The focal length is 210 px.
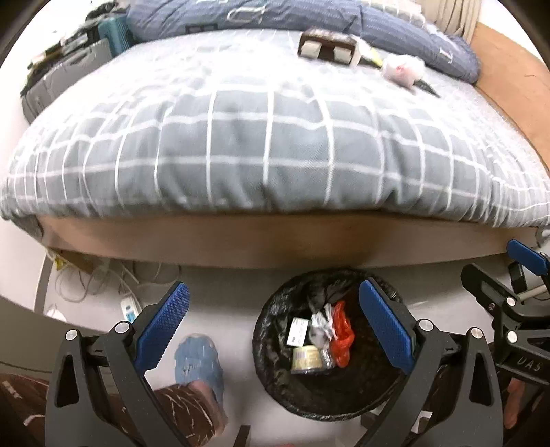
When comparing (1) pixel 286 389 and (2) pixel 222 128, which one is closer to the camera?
(2) pixel 222 128

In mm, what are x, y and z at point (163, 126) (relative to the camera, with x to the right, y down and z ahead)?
(-94, -86, 151)

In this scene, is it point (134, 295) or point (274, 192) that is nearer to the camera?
point (274, 192)

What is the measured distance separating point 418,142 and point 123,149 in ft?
0.906

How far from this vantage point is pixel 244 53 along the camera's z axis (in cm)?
25.1

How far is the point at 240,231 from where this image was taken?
0.254 metres

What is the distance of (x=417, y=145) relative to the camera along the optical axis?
153 mm

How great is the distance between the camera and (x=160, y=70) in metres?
0.225

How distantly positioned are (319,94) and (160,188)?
0.548 ft

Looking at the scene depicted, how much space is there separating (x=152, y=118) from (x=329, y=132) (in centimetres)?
15.8

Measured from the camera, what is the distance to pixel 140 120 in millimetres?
156

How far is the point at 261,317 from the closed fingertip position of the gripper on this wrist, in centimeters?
22.1

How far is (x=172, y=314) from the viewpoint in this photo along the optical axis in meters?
0.089

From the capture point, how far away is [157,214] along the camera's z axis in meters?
0.188

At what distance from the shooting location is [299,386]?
33.7 centimetres

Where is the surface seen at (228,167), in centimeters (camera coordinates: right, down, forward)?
(-3.5, -4.5, 15.7)

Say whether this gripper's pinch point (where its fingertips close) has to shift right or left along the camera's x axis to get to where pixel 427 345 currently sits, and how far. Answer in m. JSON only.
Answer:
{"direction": "right", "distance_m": 0.057}

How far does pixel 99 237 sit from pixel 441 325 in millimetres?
997

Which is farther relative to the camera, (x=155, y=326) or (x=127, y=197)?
(x=127, y=197)

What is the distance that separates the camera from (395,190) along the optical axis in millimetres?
164

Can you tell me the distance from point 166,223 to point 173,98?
14.9cm

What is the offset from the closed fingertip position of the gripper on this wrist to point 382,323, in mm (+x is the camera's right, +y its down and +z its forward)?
(50, 9, -51)

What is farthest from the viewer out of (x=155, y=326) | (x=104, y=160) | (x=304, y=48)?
(x=304, y=48)

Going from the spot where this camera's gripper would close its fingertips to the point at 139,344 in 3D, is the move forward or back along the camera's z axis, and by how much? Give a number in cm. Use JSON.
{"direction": "back", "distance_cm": 7.2}

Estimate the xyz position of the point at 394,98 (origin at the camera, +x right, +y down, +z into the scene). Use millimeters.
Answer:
(147, -155, 190)

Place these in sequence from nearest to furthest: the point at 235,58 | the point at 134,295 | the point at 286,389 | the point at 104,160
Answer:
the point at 104,160
the point at 235,58
the point at 286,389
the point at 134,295

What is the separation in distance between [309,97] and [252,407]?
67.1 centimetres
